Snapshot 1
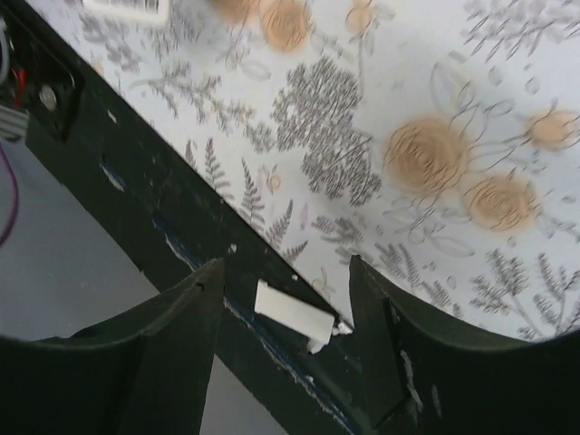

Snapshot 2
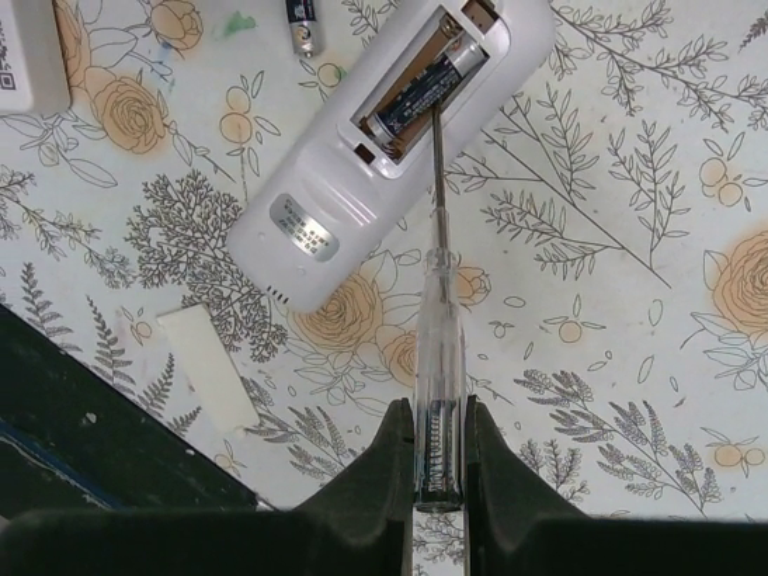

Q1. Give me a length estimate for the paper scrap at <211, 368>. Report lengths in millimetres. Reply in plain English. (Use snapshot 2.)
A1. I'd put the paper scrap at <211, 368> at 61 millimeters.

